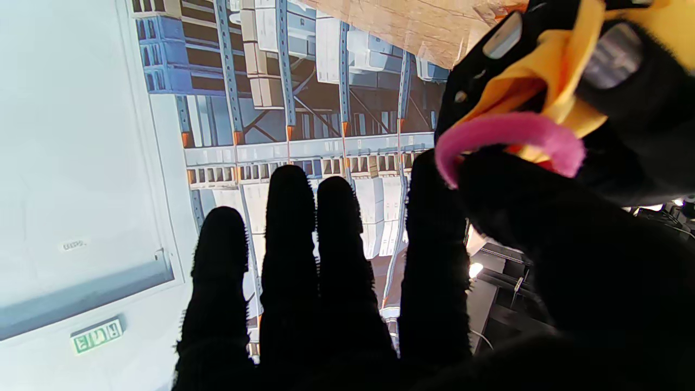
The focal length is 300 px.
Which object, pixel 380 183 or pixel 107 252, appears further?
pixel 380 183

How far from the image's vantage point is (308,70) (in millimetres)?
521

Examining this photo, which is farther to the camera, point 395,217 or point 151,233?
point 395,217

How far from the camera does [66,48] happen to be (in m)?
0.289

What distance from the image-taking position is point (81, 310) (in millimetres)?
325

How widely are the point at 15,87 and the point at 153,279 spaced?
9.49 inches

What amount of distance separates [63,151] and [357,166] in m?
0.476

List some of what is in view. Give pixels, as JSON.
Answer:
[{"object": "yellow cloth", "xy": [548, 76]}, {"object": "pink band", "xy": [507, 139]}]

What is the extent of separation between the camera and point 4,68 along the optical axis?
0.855 ft

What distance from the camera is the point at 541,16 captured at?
0.466 ft

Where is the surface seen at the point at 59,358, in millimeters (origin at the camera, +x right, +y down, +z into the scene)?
(-312, 177, 315)

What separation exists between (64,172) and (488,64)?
1.304 ft

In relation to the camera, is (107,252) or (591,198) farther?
(107,252)

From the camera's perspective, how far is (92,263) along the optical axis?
327mm

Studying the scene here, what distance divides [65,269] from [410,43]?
69.5 cm

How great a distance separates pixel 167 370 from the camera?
0.401 metres

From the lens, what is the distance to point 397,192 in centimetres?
80.0

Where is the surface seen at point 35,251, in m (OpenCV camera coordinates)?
(-0.313, 0.056, 0.292)
